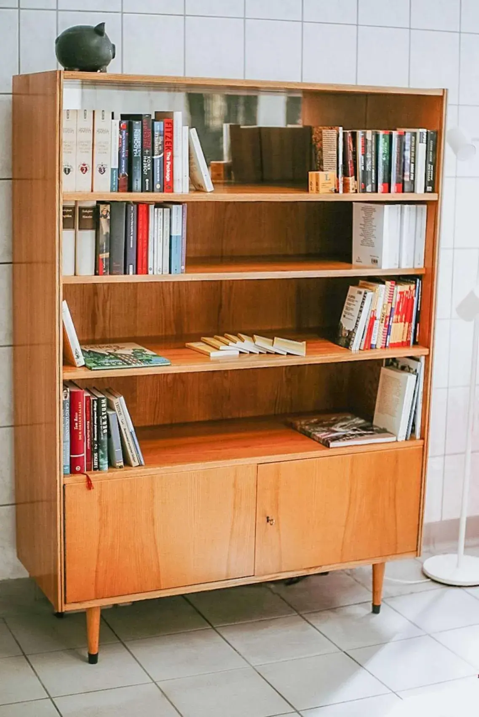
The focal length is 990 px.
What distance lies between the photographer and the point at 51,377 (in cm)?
271

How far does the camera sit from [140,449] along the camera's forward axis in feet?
9.45

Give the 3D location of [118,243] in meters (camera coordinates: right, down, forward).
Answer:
(-0.33, -0.32, 2.72)

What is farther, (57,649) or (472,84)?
(472,84)

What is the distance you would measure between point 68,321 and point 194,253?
0.58 metres

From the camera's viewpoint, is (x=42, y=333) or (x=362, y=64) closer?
(x=42, y=333)

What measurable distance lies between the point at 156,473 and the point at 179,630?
0.57 m

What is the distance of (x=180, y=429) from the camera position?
3188 millimetres

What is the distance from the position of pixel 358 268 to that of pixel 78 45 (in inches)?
41.5

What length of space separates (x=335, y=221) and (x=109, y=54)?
97 cm

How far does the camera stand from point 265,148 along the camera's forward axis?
10.2 feet

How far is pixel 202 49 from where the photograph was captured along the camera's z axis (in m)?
3.11

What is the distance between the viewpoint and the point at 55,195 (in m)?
2.58

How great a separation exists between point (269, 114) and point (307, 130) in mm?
130

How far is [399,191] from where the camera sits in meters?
2.99

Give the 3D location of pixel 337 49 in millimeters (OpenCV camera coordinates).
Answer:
(324, -1020, 3273)

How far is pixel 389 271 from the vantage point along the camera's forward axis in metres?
3.02

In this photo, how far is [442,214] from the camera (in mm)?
3420

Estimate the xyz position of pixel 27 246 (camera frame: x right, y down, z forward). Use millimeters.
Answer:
(-611, -324, 2859)

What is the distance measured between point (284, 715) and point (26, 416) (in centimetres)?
115
